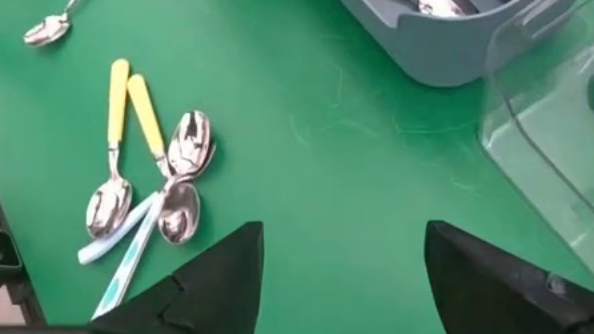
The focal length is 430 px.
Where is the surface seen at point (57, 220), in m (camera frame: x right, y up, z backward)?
(-0.223, -0.050, -0.404)

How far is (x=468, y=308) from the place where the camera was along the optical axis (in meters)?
0.084

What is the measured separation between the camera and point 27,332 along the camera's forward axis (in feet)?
0.116

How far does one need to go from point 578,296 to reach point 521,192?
0.934 ft

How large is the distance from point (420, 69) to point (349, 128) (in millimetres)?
75

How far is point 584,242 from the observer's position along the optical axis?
302 millimetres

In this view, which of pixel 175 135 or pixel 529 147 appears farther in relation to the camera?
pixel 175 135

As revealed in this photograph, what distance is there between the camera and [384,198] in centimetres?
34.5

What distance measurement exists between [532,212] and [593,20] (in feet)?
0.567

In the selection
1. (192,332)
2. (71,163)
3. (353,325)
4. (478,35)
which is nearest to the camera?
(192,332)

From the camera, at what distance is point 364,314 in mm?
320

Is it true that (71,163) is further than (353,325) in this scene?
Yes

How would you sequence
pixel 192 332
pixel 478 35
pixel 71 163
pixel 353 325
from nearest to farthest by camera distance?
pixel 192 332, pixel 478 35, pixel 353 325, pixel 71 163

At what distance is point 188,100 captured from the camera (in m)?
0.418

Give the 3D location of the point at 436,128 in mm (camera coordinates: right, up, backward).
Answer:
(115, 32, -354)

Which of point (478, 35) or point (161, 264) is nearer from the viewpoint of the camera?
point (478, 35)

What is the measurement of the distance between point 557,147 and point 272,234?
0.232 m

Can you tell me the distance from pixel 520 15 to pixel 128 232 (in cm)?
34.5

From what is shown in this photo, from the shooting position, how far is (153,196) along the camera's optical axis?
1.253ft

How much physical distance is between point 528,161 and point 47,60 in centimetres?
49.2

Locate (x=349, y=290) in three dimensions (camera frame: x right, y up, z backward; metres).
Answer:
(0.040, -0.094, -0.328)

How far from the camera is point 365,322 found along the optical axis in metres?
0.318

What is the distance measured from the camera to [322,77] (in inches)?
15.53
